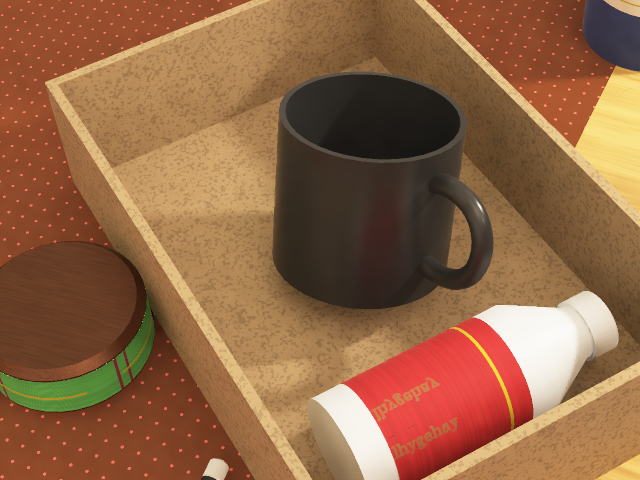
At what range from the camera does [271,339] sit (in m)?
0.63

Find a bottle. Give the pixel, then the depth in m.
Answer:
(458,389), 0.540 m

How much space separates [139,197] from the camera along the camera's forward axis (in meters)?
0.69

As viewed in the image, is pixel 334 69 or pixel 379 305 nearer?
pixel 379 305

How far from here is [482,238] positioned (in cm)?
56.2

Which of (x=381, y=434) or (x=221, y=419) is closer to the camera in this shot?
(x=381, y=434)

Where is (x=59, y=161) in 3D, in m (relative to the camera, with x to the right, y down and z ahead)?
(-0.148, -0.045, 0.718)

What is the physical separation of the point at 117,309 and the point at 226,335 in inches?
2.30

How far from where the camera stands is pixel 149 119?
69.8 centimetres

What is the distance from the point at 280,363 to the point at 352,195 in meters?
0.10

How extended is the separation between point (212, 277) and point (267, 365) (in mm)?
64

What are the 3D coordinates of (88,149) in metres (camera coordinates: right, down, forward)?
(-0.113, -0.044, 0.617)

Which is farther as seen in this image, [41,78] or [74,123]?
[41,78]

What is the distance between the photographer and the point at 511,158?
65.3 centimetres

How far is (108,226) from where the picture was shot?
25.96 inches

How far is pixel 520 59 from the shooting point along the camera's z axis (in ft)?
2.48

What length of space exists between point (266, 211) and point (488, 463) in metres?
0.23

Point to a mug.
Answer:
[372, 205]

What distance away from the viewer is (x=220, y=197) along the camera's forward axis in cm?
69.0
